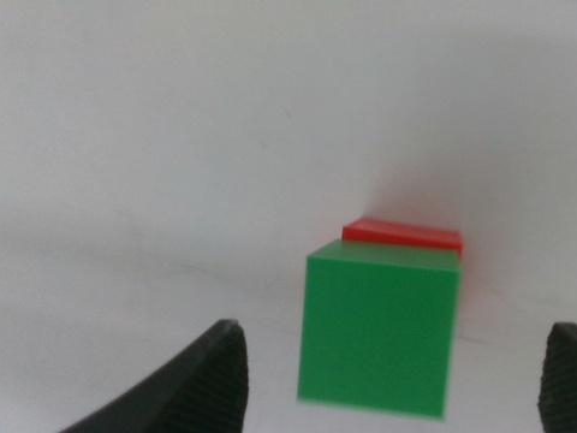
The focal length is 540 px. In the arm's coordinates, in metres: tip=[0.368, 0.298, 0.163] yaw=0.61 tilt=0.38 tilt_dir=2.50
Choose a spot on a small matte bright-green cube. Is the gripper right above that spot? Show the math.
Small matte bright-green cube: pixel (380, 286)
Going straight down, the gripper lands at: (400, 328)
Offset right in the image ≈ -0.006 m
Offset up in the image ≈ 0.013 m
Image right, in the arm's axes = (cos(yaw), sin(yaw)) = (cos(0.61), sin(0.61)) = (0.820, 0.573)
Image up, in the arm's axes = (-sin(yaw), cos(yaw)) = (-0.573, 0.820)
Move = offset right × image right + offset up × image up = -0.006 × (0.820, 0.573) + 0.013 × (-0.573, 0.820) = (-0.012, 0.007) m
New position = tip + move = (0.368, 0.298) + (-0.012, 0.007) = (0.356, 0.305) m
Distance to move = √((-0.012)² + 0.007²) = 0.014 m
Lined up (within 0.02 m)? 0.014 < 0.02, so yes
